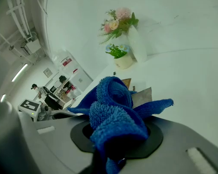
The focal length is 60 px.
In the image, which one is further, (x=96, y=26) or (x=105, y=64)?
(x=105, y=64)

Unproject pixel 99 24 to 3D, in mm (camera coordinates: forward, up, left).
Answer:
(335, 440, 85)

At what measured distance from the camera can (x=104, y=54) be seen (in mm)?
543

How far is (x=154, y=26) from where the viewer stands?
0.594 feet

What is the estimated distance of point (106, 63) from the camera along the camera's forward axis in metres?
0.625

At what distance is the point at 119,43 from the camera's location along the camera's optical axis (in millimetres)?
380

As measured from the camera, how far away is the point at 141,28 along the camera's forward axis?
22.6cm

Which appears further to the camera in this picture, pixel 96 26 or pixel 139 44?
pixel 96 26

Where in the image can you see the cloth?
(114, 113)

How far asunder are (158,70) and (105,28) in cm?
28.9

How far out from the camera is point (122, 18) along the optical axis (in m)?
0.169

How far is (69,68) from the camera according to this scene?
3.324ft

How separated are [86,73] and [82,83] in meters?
0.204

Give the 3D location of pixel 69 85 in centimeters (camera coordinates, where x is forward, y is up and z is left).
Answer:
(380.1, 4.4, 244.7)

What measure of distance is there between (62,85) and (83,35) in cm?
277.7

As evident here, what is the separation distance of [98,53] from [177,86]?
24.99 inches

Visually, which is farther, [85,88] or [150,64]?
[85,88]

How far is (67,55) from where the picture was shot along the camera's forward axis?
959 millimetres
